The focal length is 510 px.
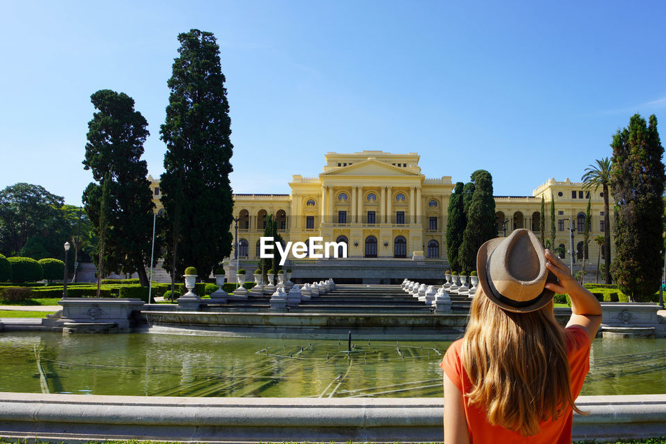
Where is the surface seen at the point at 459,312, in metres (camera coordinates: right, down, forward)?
(3.64, 2.59, 14.29)

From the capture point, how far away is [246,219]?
217ft

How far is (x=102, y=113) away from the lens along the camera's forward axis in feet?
84.8

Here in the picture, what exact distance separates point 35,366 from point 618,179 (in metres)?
16.3

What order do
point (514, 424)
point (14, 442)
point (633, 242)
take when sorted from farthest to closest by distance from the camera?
point (633, 242) > point (14, 442) > point (514, 424)

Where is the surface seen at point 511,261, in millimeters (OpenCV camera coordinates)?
(502, 111, 1395)

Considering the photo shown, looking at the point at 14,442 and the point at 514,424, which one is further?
the point at 14,442

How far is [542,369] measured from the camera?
52.8 inches

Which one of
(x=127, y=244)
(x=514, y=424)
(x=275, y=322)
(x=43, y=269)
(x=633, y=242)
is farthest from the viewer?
(x=43, y=269)

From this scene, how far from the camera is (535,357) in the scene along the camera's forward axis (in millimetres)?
1355

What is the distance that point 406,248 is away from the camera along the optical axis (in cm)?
5757

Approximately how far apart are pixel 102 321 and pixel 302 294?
23.4 feet

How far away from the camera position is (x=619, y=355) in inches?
334

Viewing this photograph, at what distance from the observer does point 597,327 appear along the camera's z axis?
5.22ft

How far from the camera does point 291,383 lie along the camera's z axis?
20.3 feet

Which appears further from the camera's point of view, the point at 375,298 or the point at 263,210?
the point at 263,210

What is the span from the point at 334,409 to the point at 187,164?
2471 cm

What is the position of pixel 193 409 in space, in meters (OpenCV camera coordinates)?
(-1.01, 1.37, 3.74)

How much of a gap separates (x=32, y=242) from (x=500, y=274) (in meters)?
57.3

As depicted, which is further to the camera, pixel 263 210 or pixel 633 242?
pixel 263 210

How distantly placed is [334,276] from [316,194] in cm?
2527

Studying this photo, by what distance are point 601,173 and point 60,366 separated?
131ft

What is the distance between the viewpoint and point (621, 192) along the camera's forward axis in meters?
15.9
